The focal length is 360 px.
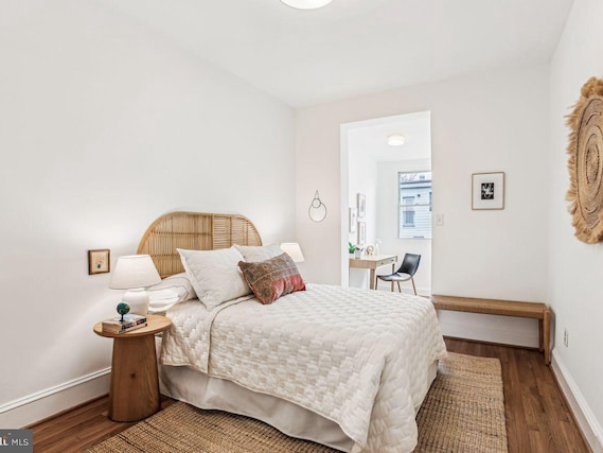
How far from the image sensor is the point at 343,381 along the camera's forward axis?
1.76 metres

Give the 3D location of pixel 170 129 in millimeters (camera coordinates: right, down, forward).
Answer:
(-1052, -772, 2894)

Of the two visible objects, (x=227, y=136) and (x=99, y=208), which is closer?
(x=99, y=208)

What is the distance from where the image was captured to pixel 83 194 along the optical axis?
7.60 ft

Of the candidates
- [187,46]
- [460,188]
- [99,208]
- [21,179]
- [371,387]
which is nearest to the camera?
[371,387]

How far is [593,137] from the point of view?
1956mm

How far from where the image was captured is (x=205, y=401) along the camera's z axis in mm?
2214

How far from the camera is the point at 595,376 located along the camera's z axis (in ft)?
6.25

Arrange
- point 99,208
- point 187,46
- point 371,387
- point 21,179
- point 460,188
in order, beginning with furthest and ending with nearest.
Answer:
point 460,188 > point 187,46 > point 99,208 > point 21,179 > point 371,387

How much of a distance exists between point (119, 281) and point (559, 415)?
9.09 ft

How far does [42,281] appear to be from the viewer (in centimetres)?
211

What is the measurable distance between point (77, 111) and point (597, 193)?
3013 millimetres

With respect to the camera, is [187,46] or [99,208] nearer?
[99,208]

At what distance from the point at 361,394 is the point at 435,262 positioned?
2466 millimetres

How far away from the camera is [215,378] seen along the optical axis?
87.0 inches

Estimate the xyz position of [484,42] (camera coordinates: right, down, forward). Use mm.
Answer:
(1512, -1513, 3006)

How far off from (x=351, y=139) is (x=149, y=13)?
348 cm

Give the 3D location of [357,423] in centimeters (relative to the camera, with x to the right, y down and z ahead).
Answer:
(25, 88, 162)

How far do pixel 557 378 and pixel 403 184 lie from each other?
443cm

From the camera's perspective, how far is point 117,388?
2129 mm

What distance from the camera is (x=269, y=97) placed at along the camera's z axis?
414 cm

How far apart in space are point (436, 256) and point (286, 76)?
2.40 meters
